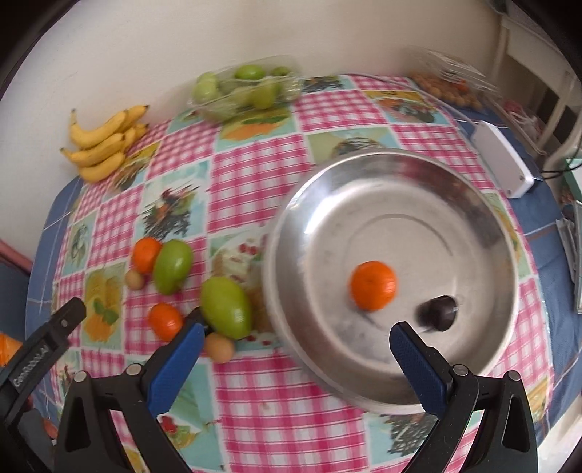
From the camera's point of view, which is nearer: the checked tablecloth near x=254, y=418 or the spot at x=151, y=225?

The checked tablecloth near x=254, y=418

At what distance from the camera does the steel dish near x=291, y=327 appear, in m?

0.150 m

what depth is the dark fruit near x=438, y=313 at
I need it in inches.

5.6 in

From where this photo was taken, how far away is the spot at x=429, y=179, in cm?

19.2 cm

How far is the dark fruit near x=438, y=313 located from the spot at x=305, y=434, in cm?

14.4 cm

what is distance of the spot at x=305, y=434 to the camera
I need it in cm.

14.0 cm

